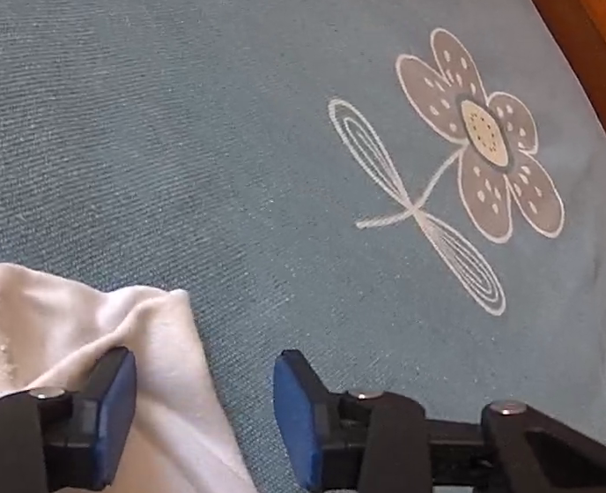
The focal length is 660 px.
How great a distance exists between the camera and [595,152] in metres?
0.54

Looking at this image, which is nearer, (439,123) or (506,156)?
(439,123)

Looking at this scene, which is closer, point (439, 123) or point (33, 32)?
point (33, 32)

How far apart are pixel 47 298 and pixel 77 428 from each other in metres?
0.05

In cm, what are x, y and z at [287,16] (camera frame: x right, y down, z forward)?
(-0.5, -10.1, 27.8)

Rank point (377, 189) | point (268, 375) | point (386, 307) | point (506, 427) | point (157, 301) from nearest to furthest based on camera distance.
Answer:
1. point (506, 427)
2. point (157, 301)
3. point (268, 375)
4. point (386, 307)
5. point (377, 189)

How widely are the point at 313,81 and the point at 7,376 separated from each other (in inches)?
7.38

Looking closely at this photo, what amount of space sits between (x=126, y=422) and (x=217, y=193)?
9.2 centimetres

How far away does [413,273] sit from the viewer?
26.8 centimetres

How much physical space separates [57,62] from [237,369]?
104 millimetres

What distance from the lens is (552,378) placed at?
1.067 feet

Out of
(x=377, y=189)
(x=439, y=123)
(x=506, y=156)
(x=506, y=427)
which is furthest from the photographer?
(x=506, y=156)

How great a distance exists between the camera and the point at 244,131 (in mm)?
226

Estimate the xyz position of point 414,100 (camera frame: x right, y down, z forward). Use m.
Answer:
(0.059, -0.074, 0.331)

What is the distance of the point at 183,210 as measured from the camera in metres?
0.19

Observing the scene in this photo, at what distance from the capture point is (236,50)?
24.2cm

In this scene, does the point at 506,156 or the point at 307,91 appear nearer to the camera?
the point at 307,91

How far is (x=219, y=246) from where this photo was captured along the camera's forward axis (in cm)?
19.8

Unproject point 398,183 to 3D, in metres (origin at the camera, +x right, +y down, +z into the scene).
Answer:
(0.042, -0.027, 0.287)

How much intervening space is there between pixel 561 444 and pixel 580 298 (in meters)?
0.33

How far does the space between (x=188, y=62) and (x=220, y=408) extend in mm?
121

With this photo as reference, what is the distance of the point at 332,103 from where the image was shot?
0.28m

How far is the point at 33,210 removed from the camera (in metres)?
0.16
